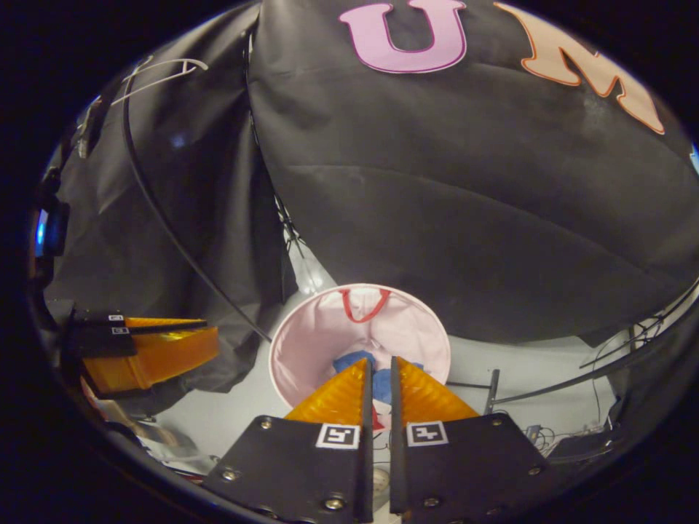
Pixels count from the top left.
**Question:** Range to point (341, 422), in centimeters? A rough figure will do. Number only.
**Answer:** 7

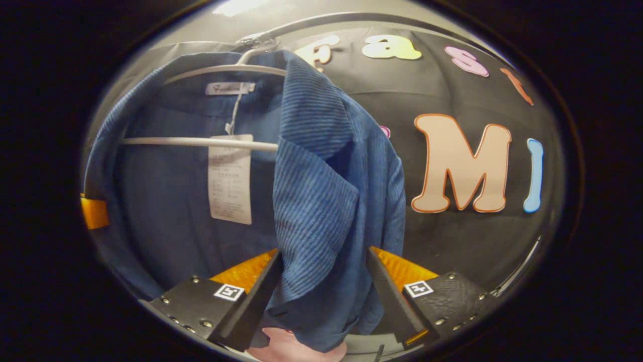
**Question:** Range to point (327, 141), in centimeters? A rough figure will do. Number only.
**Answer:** 12

